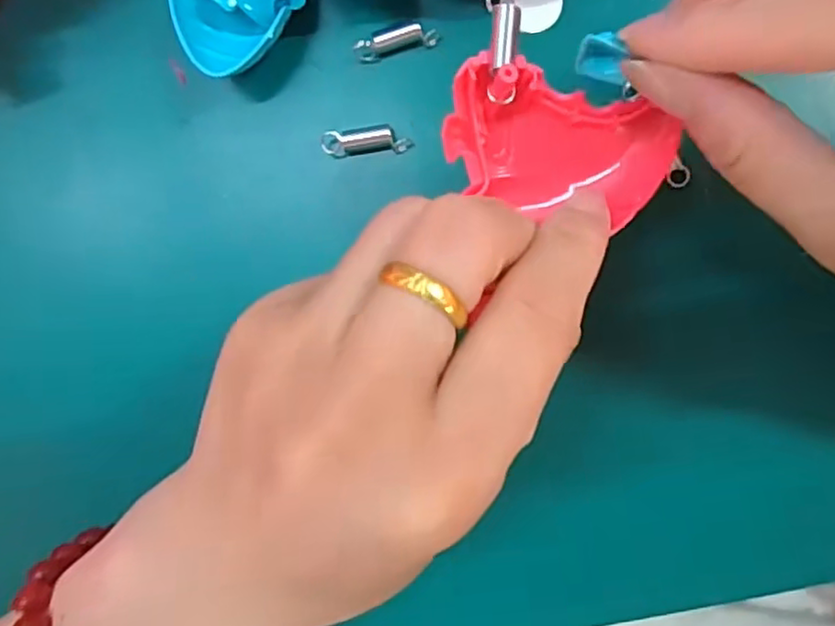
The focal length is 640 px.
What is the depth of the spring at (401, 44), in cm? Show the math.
Opposite edges: (354, 51), (436, 32)
Physical size ≈ 2.7 cm
Size in pixels = √((436 − 354)² + (51 − 32)²) = 84 px
Depth = focal length × physical size / size in pixels = 640 × 2.7 / 84 = 20.6 cm
